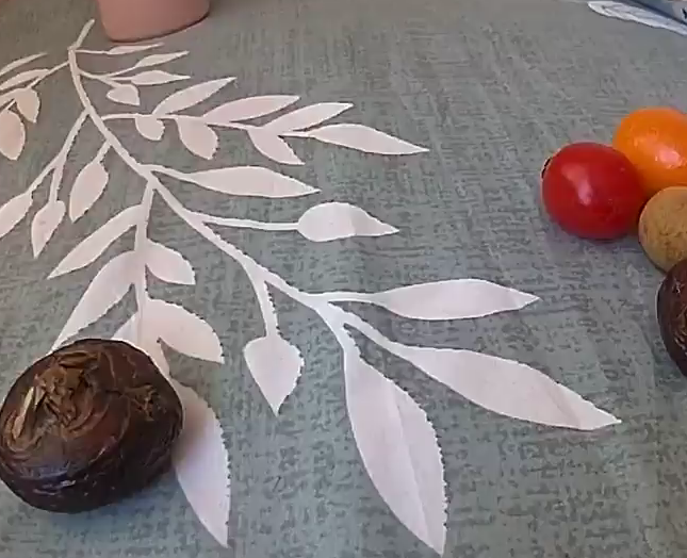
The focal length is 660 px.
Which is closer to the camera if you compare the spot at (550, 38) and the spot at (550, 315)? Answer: That's the spot at (550, 315).
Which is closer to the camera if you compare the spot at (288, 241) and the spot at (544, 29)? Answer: The spot at (288, 241) is nearer.
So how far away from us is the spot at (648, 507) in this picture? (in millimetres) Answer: It's 118 millimeters away.
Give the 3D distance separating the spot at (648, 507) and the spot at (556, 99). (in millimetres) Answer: It's about 184 millimeters.
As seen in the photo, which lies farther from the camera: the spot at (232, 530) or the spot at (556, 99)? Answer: That's the spot at (556, 99).
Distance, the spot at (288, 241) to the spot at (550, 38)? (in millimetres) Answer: About 196 millimeters, straight-line.
